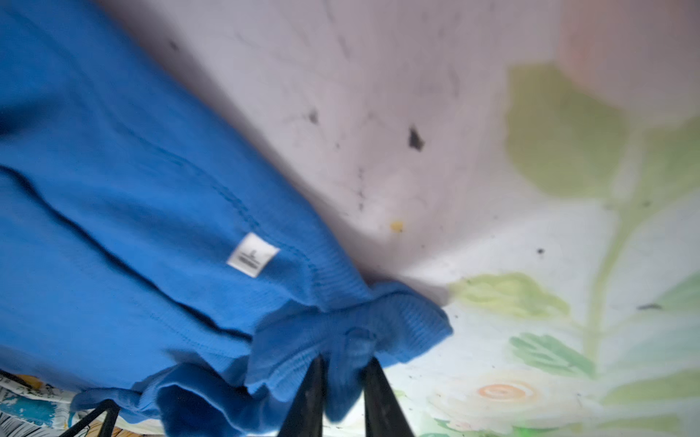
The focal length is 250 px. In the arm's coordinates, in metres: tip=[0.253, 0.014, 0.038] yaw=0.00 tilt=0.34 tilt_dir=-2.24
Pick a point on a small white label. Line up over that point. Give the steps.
Small white label: pixel (252, 254)
Going straight down, the gripper lands at: (341, 370)
Gap right in the picture ≈ -0.038 m
Gap up in the picture ≈ 0.034 m
Picture right, in the arm's axes = (cos(yaw), sin(yaw)) = (cos(0.00), sin(0.00)) = (1.000, 0.000)
Picture up, in the arm's axes = (-sin(yaw), cos(yaw)) = (0.000, 1.000)
Move = gap right · picture right + gap up · picture up = -0.038 · (1.000, 0.000) + 0.034 · (0.000, 1.000) = (-0.038, 0.034) m
Goal = tip + move = (0.253, 0.014) + (-0.038, 0.034) = (0.215, 0.048) m
Distance to move = √((-0.038)² + 0.034²) = 0.051 m
Already lined up (within 0.02 m)? 0.051 ≥ 0.02, so no
